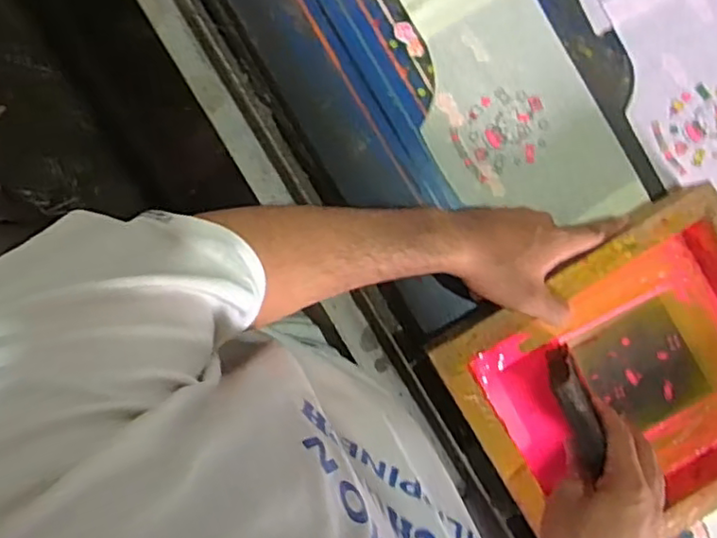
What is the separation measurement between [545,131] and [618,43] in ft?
0.354

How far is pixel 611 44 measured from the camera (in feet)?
1.959

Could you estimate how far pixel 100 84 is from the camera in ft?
4.894

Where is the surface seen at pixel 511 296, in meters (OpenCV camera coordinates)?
(0.125, 0.022, 0.528)

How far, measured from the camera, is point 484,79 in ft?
1.938

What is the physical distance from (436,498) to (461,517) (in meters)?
0.026

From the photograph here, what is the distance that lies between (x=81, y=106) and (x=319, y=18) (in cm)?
112.5

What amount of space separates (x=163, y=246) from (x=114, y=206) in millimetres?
1216

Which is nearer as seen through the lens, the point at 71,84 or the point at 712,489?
the point at 712,489

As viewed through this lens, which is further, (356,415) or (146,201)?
(146,201)

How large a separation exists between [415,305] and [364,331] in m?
0.053

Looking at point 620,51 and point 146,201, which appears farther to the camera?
point 146,201

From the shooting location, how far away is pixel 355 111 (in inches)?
23.13

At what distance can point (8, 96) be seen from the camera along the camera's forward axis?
1517 millimetres

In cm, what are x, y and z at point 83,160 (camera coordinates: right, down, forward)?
(-65.3, -25.8, 151.2)

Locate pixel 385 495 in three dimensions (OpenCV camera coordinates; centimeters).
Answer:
(1.7, 13.9, 39.6)

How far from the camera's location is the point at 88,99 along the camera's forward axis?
1501mm

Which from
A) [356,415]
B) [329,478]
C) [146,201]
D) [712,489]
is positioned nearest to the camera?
[329,478]

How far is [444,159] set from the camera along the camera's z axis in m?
0.592

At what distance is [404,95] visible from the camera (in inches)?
23.10

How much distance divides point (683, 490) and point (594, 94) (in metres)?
0.365

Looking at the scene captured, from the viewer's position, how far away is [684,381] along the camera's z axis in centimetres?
61.5

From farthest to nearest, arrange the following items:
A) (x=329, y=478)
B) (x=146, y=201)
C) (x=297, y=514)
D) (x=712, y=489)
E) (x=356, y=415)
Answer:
(x=146, y=201) > (x=712, y=489) > (x=356, y=415) > (x=329, y=478) > (x=297, y=514)
